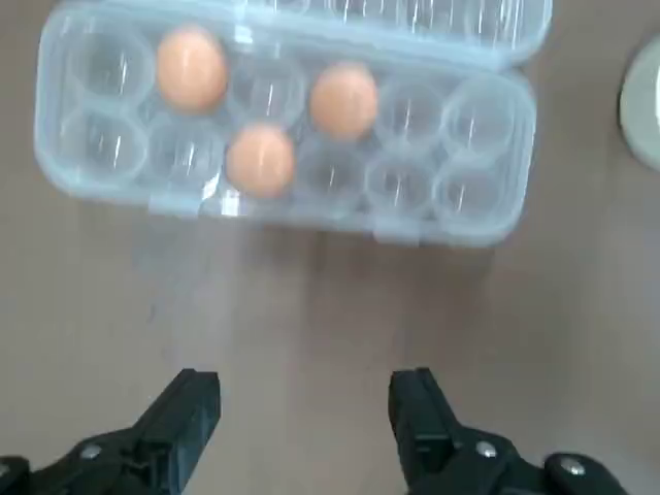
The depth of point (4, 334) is twenty-eight centimetres.
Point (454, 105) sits twenty-seven centimetres from the camera.
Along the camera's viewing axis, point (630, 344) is thirty-three centimetres out.
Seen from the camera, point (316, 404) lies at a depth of thirty-one centimetres.
